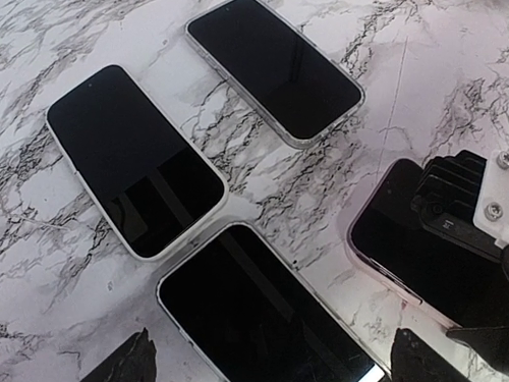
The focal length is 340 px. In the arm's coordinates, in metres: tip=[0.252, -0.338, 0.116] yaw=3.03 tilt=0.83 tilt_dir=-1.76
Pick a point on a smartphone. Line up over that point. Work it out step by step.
Smartphone: at (257, 324)
Where the gripper would land: (259, 333)
Offset right in the picture ≈ -0.002 m
Offset up in the picture ≈ 0.005 m
Picture right, in the arm's axes = (cos(yaw), sin(yaw)) = (cos(3.03), sin(3.03)) = (-0.994, 0.111)
Picture up, in the arm's axes = (-sin(yaw), cos(yaw)) = (-0.111, -0.994)
Move = offset right × picture right + offset up × picture up = -0.002 × (-0.994, 0.111) + 0.005 × (-0.111, -0.994) = (0.001, -0.005) m
Target = tip + move = (0.252, -0.338) + (0.001, -0.005) = (0.253, -0.343) m
Distance to move = √(0.001² + (-0.005)²) = 0.005 m
Lined up to begin with (within 0.02 m)? 0.005 < 0.02, so yes
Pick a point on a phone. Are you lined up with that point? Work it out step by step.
Phone: at (155, 187)
Where the gripper would land: (259, 333)
Offset right in the picture ≈ -0.066 m
Offset up in the picture ≈ 0.087 m
Picture right, in the arm's axes = (cos(yaw), sin(yaw)) = (cos(3.03), sin(3.03)) = (-0.994, 0.111)
Picture up, in the arm's axes = (-sin(yaw), cos(yaw)) = (-0.111, -0.994)
Move = offset right × picture right + offset up × picture up = -0.066 × (-0.994, 0.111) + 0.087 × (-0.111, -0.994) = (0.056, -0.094) m
Target = tip + move = (0.252, -0.338) + (0.056, -0.094) = (0.308, -0.432) m
Distance to move = √(0.056² + (-0.094)²) = 0.109 m
Lined up (within 0.02 m)? 0.109 ≥ 0.02, so no
